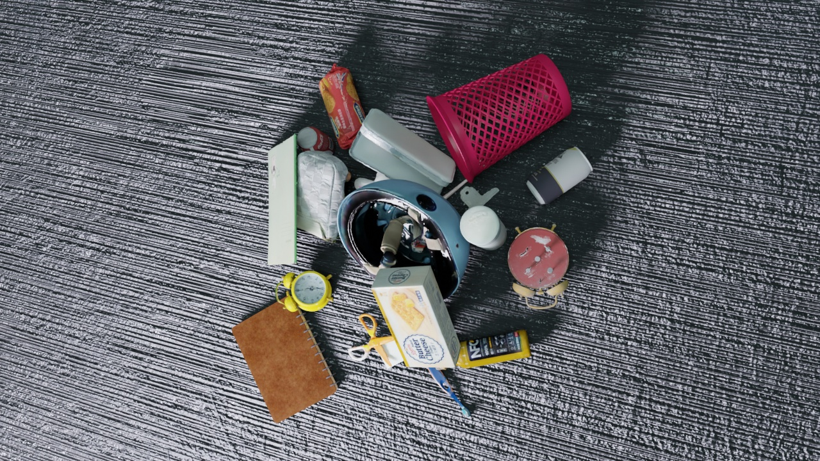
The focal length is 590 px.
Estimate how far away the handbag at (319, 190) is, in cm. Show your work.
Opposite edges: (326, 151), (326, 240)
True span ~ 18.1 cm
Span in the image = 240 - 151 = 89 px
Depth = focal length * true span / span in the image = 590 * 18.1 / 89 = 120.0 cm
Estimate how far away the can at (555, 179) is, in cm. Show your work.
Opposite edges: (532, 194), (585, 156)
True span ~ 12.5 cm
Span in the image = sqrt((585 - 532)**2 + (194 - 156)**2) = 65 px
Depth = focal length * true span / span in the image = 590 * 12.5 / 65 = 113.5 cm
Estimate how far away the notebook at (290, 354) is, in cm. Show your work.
Opposite edges: (261, 310), (307, 407)
True span ~ 22.9 cm
Span in the image = sqrt((307 - 261)**2 + (407 - 310)**2) = 107 px
Depth = focal length * true span / span in the image = 590 * 22.9 / 107 = 126.3 cm
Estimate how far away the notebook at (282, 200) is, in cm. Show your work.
Opposite edges: (283, 141), (282, 264)
True span ~ 25.4 cm
Span in the image = sqrt((283 - 282)**2 + (264 - 141)**2) = 123 px
Depth = focal length * true span / span in the image = 590 * 25.4 / 123 = 121.8 cm
